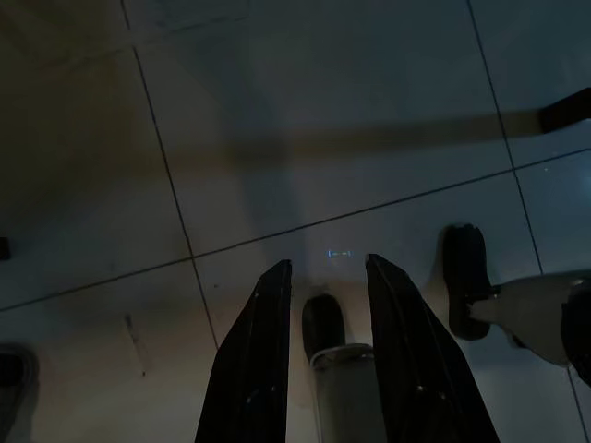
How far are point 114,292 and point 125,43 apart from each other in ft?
1.445

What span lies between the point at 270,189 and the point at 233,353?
580 millimetres

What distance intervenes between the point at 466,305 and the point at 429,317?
606 millimetres

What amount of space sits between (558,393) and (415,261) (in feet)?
1.087

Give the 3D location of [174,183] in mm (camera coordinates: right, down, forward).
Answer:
(-215, -70, 651)

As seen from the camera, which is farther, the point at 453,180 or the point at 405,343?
the point at 453,180

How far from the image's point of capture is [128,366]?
63.2 centimetres

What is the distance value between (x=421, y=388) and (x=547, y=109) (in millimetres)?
747

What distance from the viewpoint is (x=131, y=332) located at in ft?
2.075

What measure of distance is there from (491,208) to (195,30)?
0.605 metres

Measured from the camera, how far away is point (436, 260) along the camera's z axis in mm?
651

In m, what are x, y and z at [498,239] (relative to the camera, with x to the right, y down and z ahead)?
(0.344, 0.028, 0.638)

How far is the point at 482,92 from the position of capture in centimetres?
64.5

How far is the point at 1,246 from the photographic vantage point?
0.626 m

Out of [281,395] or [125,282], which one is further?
[125,282]

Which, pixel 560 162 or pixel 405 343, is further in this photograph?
pixel 560 162

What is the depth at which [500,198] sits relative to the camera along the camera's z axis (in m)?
0.638

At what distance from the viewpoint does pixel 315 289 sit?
2.129 feet

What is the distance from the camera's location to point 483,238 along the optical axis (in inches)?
25.35

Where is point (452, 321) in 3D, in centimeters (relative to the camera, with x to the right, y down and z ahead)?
(26.6, 16.9, 64.2)

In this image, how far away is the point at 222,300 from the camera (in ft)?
2.108
